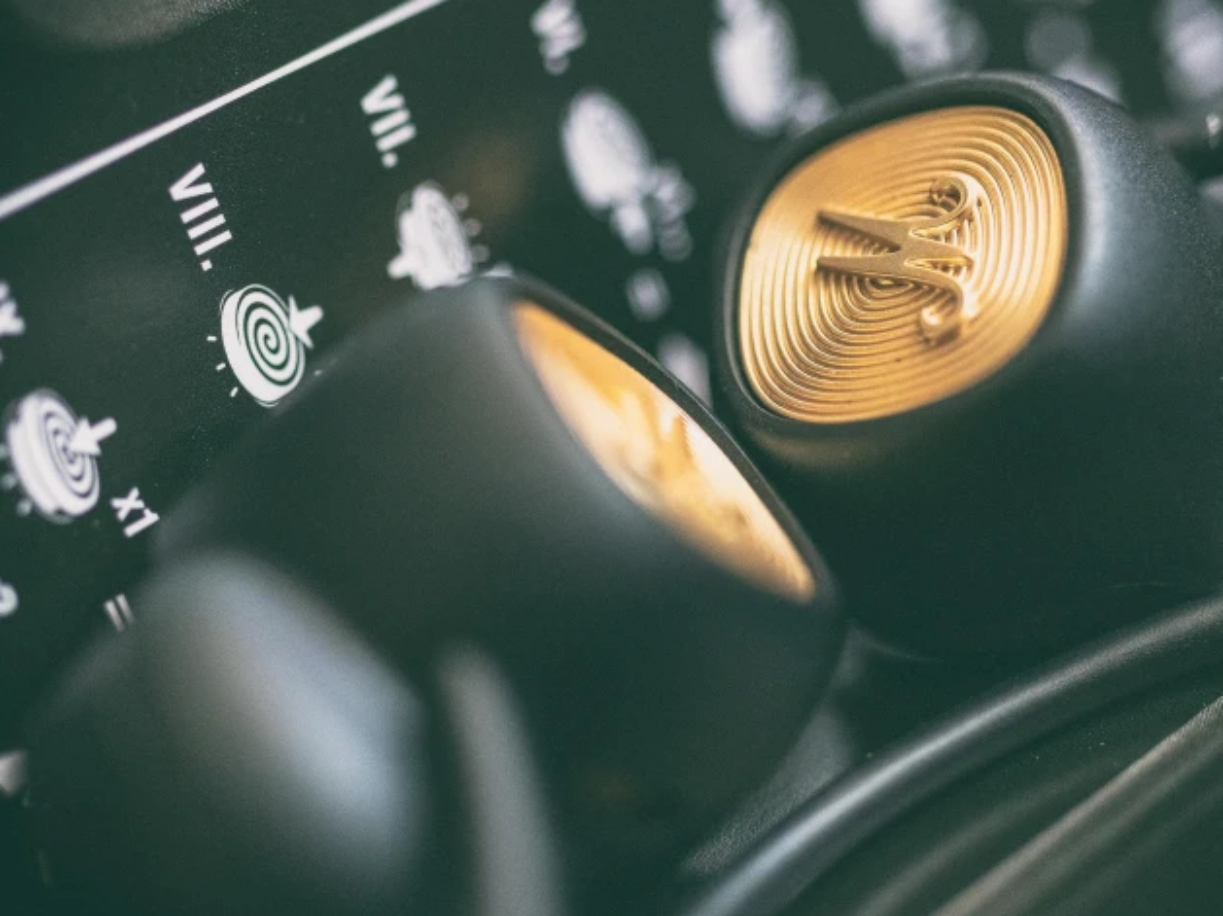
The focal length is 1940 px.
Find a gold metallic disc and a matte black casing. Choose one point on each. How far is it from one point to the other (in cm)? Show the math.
Gold metallic disc: at (901, 263), depth ≈ 5.8 cm
Matte black casing: at (527, 559), depth ≈ 4.8 cm
Difference across the image ≈ 1.3 cm
Depth difference = 5.8 - 4.8 = 1.0 cm
Straight-line distance = sqrt(difference across the image^2 + depth difference^2) = sqrt(1.3^2 + 1.0^2) = 1.6 cm
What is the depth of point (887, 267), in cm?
5.8
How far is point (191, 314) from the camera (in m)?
0.06
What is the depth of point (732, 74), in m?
0.07
